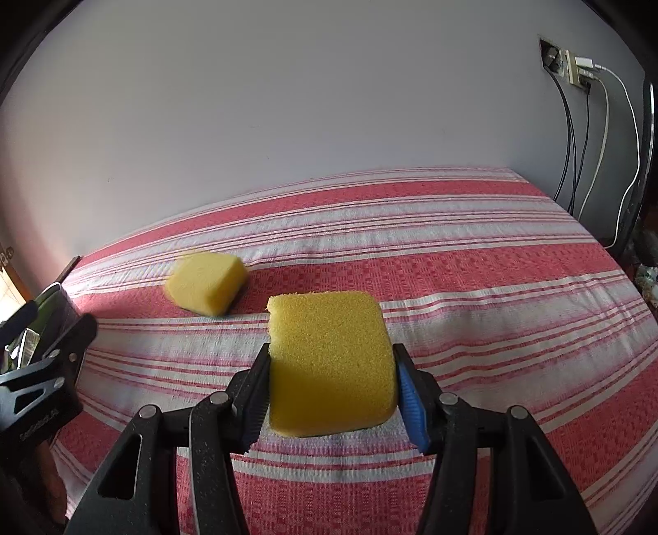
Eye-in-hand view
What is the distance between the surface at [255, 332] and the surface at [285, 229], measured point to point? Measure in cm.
13.9

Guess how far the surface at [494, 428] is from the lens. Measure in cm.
6.0

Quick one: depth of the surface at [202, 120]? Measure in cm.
30.1

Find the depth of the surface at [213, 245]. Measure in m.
0.285

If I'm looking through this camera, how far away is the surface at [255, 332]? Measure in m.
0.176

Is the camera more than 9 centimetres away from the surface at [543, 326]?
Yep.

